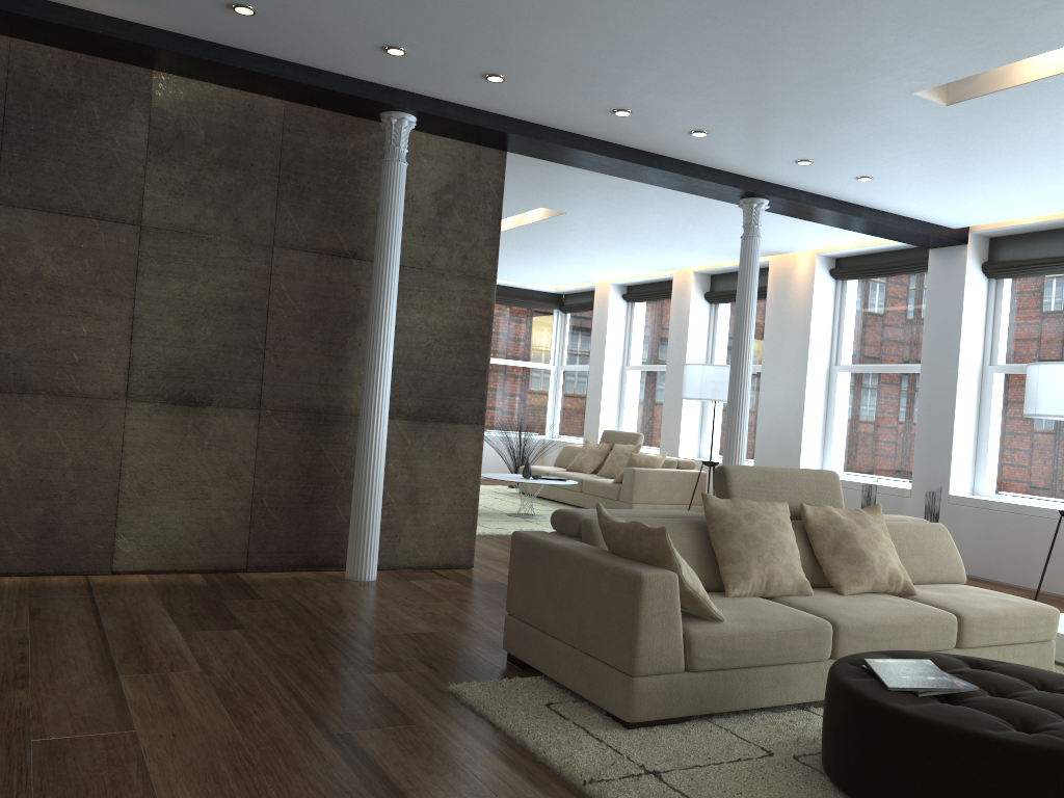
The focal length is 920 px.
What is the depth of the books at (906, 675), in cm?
300.4
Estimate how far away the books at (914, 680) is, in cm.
300.2
